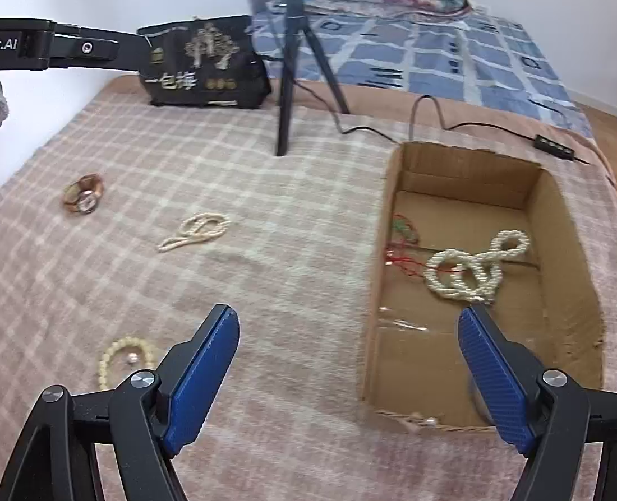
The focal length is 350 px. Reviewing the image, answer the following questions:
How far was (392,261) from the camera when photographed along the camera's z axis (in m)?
0.303

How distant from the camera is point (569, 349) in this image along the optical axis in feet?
0.687

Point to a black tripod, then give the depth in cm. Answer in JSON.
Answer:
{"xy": [286, 89], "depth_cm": 39.9}

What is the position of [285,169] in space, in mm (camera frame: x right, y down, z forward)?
(-28, -95, 400)

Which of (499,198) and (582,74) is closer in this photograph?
(499,198)

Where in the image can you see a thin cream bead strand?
(194, 230)

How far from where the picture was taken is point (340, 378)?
0.808 feet

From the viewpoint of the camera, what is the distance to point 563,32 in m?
0.981

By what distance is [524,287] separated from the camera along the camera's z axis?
0.894ft

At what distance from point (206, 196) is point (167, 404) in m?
0.335

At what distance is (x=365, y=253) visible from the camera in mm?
317

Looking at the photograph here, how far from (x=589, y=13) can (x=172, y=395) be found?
179.5 centimetres

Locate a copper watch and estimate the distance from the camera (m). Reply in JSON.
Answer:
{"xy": [84, 194], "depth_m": 0.378}

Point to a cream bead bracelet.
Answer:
[123, 358]

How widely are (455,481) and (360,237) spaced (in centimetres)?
23.3

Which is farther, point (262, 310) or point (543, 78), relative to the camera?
point (543, 78)

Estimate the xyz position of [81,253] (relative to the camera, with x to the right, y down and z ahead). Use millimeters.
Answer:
(-266, 10, 339)

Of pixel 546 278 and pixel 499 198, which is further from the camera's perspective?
pixel 499 198

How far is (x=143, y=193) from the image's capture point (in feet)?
1.293

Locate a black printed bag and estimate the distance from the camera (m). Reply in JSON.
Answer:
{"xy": [202, 64], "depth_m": 0.471}

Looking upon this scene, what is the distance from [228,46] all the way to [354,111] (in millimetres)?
219

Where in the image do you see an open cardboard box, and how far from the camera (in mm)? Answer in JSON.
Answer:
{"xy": [575, 237], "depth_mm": 231}

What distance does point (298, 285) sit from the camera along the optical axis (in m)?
0.301
